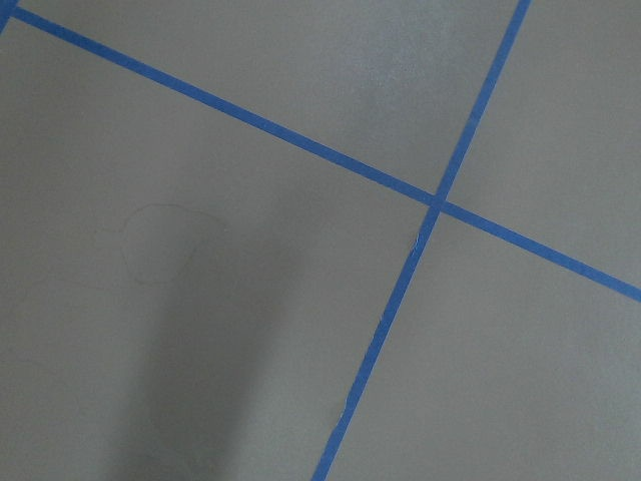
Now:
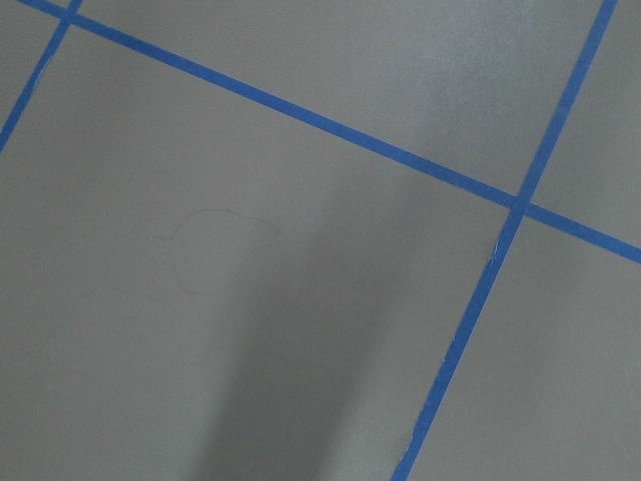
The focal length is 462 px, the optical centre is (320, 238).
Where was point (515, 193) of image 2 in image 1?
[433, 192]
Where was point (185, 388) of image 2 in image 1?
[136, 372]
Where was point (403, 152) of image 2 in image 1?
[337, 154]
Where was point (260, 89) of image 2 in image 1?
[206, 91]
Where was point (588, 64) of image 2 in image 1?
[494, 82]
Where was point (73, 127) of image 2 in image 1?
[16, 121]
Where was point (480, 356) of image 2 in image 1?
[403, 333]
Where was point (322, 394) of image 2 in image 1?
[265, 371]
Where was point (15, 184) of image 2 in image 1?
out of view
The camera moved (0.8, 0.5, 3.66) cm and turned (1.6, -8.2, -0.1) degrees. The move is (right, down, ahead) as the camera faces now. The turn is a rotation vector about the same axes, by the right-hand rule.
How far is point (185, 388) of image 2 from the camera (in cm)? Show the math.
Match in image 1: (136, 372)
Lens distortion: small
Without the rotation = (136, 372) rotated by (-1.6, 8.2, 0.1) degrees = (208, 380)
Disparity in x = 208 - 185 = 23 px
Pixels from centre = 208 - 320 = -112 px
Depth = (focal length * move right - pixels from centre * move ahead) / disparity = (462 * 0.8 - (-112) * 3.66) / 23 = (369.6 - (-409.92)) / 23 = 779.52 / 23 = 33.9 cm
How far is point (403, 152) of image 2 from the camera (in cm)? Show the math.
Match in image 1: (337, 154)
Lens distortion: small
Without the rotation = (337, 154) rotated by (-1.6, 8.2, 0.1) degrees = (404, 166)
Disparity in y = 166 - 152 = 14 px
Pixels from centre = 166 - 238 = -72 px
Depth = (focal length * move down - pixels from centre * move ahead) / disparity = (462 * 0.5 - (-72) * 3.66) / 14 = (231 - (-263.52)) / 14 = 494.52 / 14 = 35.3 cm
